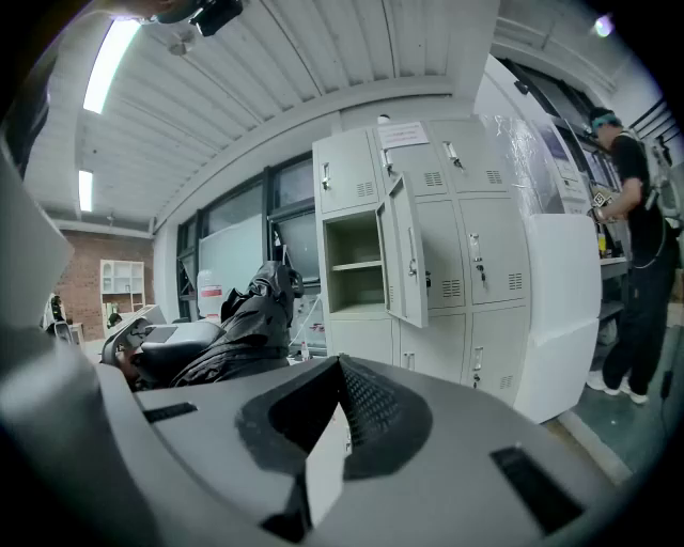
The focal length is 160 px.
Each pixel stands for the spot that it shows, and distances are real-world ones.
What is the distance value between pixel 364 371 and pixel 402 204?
1.533 ft

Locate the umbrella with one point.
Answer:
(251, 319)

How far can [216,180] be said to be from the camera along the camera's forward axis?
6.084ft

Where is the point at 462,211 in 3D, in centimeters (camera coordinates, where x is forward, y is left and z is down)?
(52.1, -46.5, -23.9)

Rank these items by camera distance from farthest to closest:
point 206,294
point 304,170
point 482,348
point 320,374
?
1. point 304,170
2. point 206,294
3. point 482,348
4. point 320,374

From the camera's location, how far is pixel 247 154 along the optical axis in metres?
1.576

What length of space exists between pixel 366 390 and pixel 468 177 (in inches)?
31.72

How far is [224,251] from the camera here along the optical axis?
2.005 m

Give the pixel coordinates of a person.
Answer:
(640, 267)

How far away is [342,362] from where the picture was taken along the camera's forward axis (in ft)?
0.325

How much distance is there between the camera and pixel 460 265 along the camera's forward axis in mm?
522

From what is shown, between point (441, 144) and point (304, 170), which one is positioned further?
point (304, 170)

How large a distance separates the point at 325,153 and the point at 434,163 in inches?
20.63

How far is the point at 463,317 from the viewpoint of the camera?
511mm

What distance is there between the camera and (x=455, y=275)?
52.6 cm

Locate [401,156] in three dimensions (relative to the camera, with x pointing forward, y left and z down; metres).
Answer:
(0.597, -0.258, -0.510)

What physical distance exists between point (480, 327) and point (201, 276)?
195.8 cm

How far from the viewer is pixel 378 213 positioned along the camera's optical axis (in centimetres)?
62.2

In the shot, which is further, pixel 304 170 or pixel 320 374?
pixel 304 170
